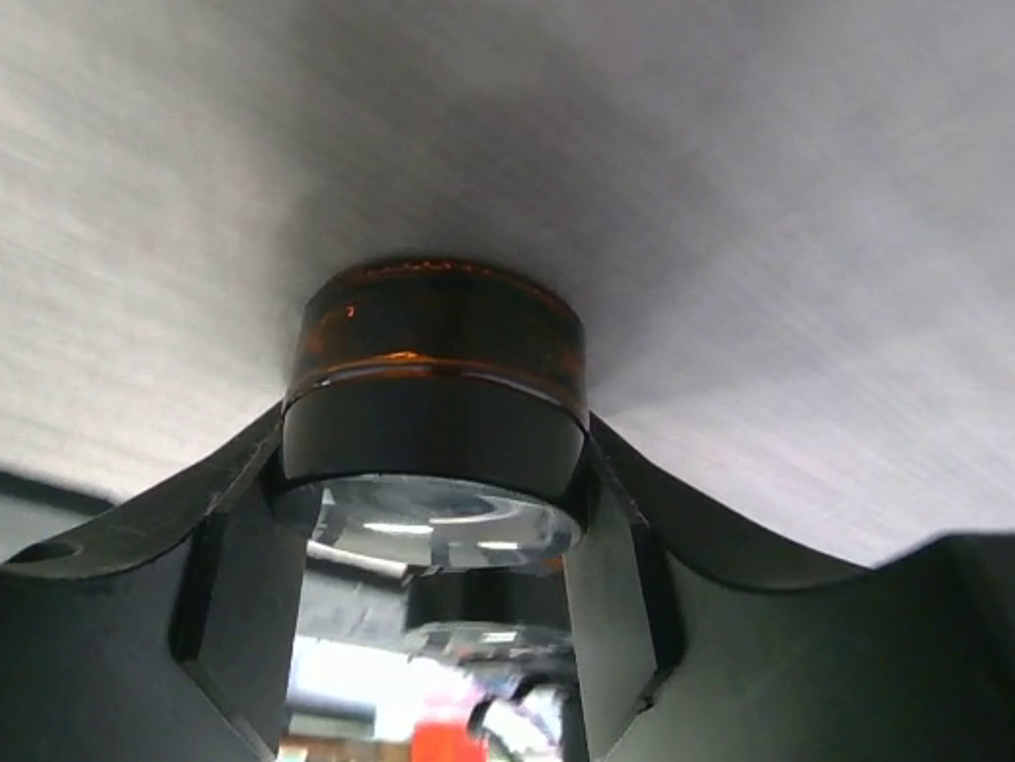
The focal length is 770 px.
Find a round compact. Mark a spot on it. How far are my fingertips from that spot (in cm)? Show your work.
Where the fingertips would meet: pixel (435, 416), depth ≈ 14.9 cm
Round compact: pixel (440, 374), depth ≈ 10.0 cm
Forward = object depth - fingertip depth = 10.0 - 14.9 = -4.9 cm
Right of the fingertips ≈ 0.2 cm
Down from the fingertips ≈ -1.1 cm
Total distance = sqrt(forward^2 + right^2 + down^2) = sqrt((-4.9)^2 + 0.2^2 + (-1.1)^2) = 5.0 cm
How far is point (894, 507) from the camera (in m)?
0.184
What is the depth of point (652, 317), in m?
0.116
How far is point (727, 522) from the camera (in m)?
0.087
